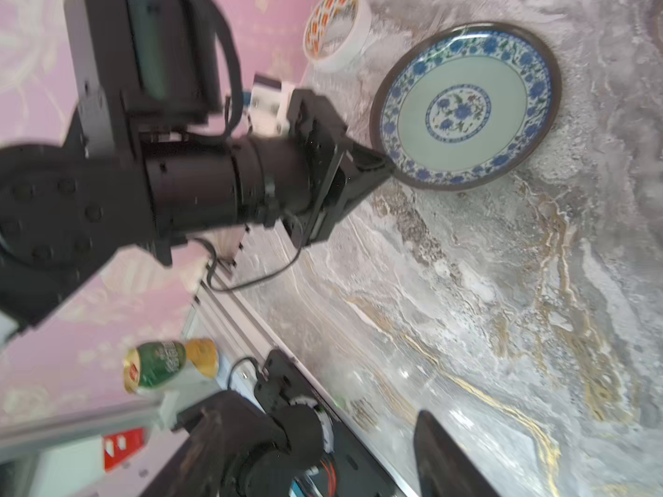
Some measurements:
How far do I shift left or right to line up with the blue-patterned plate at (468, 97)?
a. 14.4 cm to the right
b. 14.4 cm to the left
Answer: a. 14.4 cm to the right
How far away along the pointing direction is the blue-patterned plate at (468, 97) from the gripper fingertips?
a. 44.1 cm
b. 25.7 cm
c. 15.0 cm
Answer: b. 25.7 cm
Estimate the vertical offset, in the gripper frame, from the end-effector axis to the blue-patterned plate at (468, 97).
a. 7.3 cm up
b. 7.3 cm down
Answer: a. 7.3 cm up
